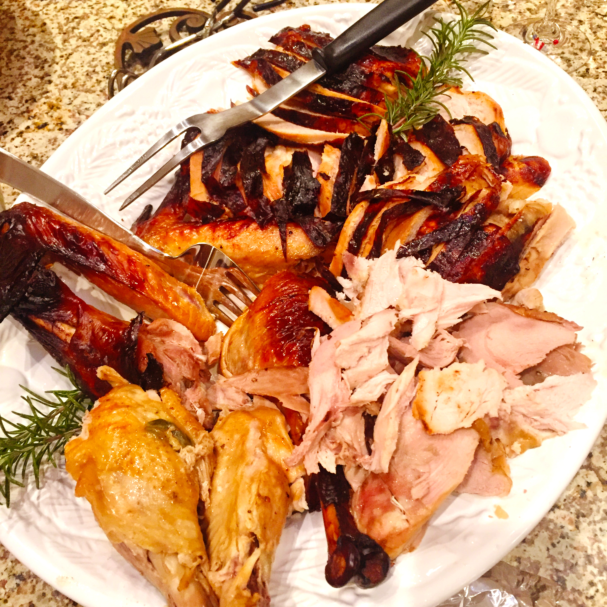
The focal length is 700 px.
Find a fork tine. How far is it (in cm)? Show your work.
Pixel: (152, 151)
Opposite edges: (104, 193), (187, 121)
Size in the image = sqrt((187 - 104)^2 + (193 - 121)^2) = 110 px
Actual size: about 7.3 cm
Depth = focal length * actual size / size in the image = 700 * 7.3 / 110 = 46.5 cm
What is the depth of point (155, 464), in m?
0.343
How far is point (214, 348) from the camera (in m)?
0.423
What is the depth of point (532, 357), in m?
0.375
